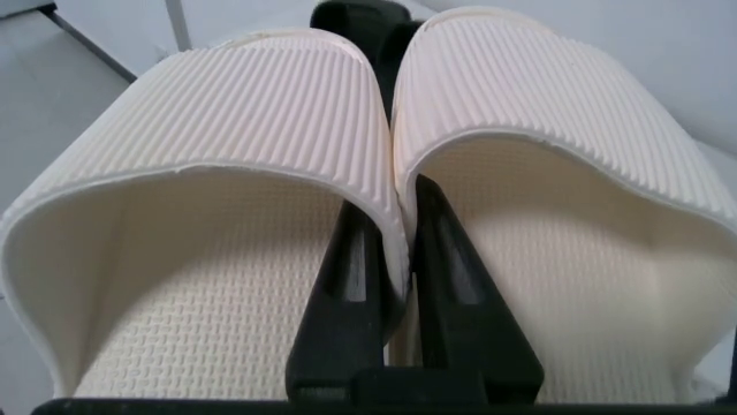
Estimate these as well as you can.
The camera is separated from the surface at (x=685, y=99) by 13.9 inches.
In this image, the depth of the surface at (x=658, y=42) is roughly 13.4 inches.
The range from the camera to the surface at (x=637, y=27) is 13.5 inches.
Relative to the camera, the surface at (x=697, y=66) sits at a depth of 13.1 inches.
The range from the camera to the surface at (x=644, y=62) is 14.0 inches.
